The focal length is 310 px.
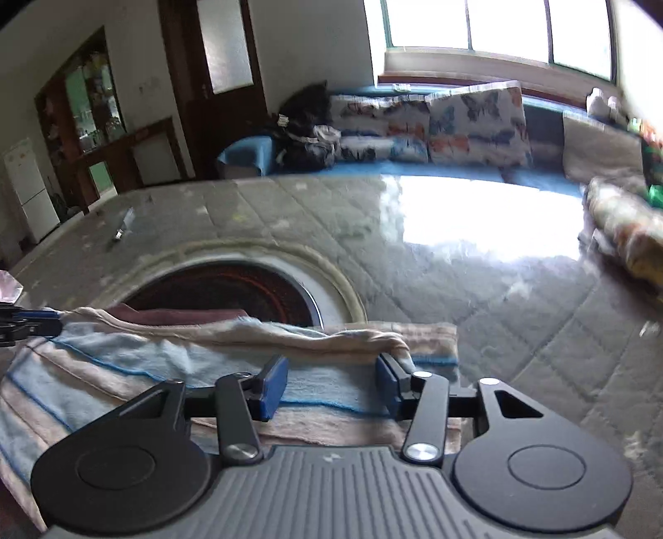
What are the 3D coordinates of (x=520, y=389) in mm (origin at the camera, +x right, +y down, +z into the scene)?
(112, 60, 151)

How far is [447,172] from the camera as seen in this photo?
127.3 centimetres

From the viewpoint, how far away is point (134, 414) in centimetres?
6.5

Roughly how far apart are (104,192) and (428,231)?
15.990ft

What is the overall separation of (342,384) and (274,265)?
157 millimetres

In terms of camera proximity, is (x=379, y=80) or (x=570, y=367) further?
(x=379, y=80)

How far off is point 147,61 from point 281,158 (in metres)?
1.92

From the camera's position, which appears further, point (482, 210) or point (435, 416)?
point (482, 210)

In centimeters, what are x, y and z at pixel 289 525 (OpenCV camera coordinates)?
(-0.7, 4.1, 4.2)

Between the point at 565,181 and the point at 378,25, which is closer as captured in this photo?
the point at 565,181

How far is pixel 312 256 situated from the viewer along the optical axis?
0.930 feet

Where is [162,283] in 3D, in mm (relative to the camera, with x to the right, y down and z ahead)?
(-177, -4, 290)

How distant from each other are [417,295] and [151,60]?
2.94 meters

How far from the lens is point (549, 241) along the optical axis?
0.26m

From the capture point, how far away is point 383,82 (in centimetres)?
174.5

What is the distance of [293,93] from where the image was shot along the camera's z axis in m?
1.71

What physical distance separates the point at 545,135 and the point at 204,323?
187.8 centimetres

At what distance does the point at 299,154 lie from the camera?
4.479 feet

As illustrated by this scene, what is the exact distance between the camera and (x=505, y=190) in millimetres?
353

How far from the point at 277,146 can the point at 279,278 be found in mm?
1344

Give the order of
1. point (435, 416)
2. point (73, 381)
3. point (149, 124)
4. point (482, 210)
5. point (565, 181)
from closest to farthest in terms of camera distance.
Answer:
point (435, 416) → point (73, 381) → point (482, 210) → point (565, 181) → point (149, 124)

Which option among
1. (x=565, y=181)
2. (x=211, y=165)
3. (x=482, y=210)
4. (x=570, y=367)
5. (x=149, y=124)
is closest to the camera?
(x=570, y=367)

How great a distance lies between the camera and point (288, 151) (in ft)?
4.57
